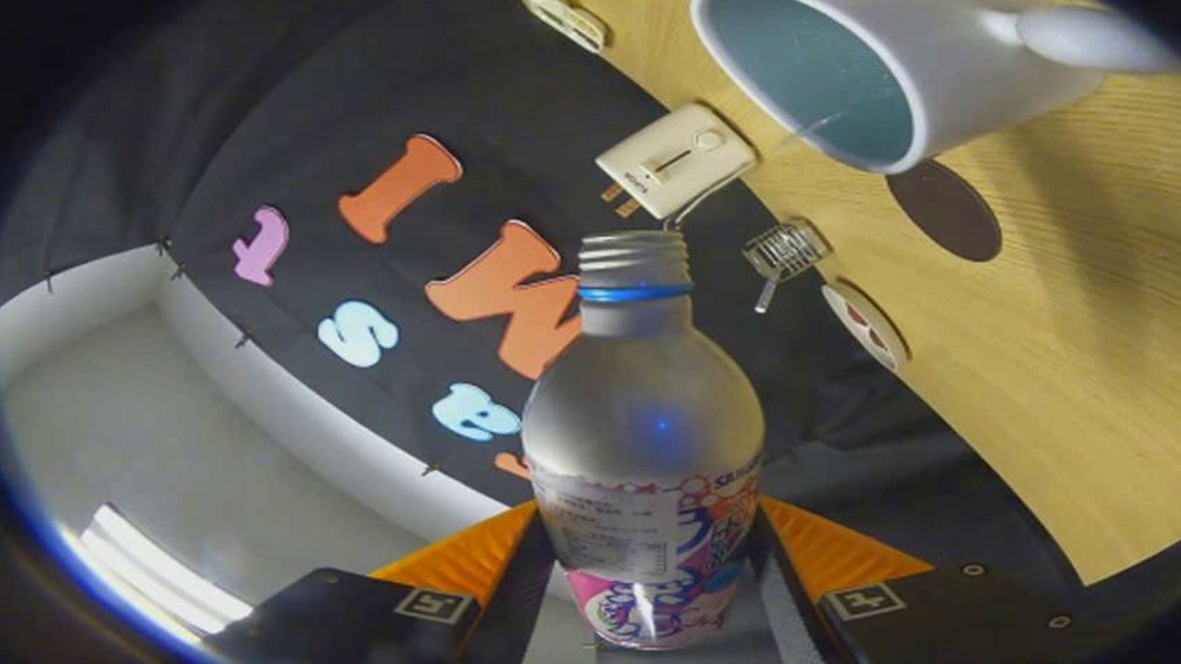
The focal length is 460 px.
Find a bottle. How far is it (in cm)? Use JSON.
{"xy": [642, 481], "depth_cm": 9.4}
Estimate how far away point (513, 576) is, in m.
0.099
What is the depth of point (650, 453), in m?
0.094
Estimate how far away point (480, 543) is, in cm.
10.8
